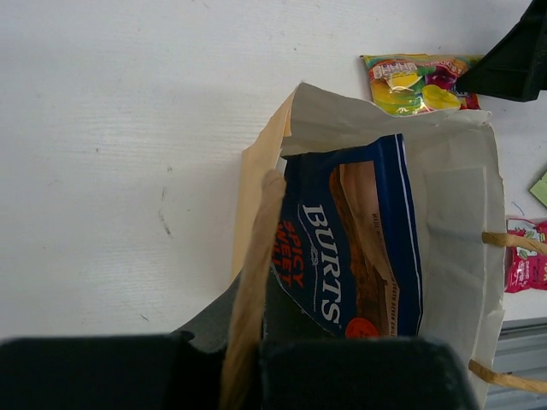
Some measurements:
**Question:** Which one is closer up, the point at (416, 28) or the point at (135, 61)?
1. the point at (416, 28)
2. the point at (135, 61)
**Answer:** 2

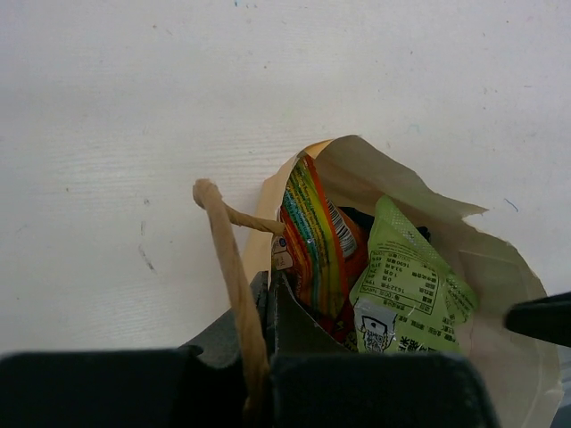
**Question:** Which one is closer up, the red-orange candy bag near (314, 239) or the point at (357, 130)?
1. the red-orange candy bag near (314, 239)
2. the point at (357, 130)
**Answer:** 1

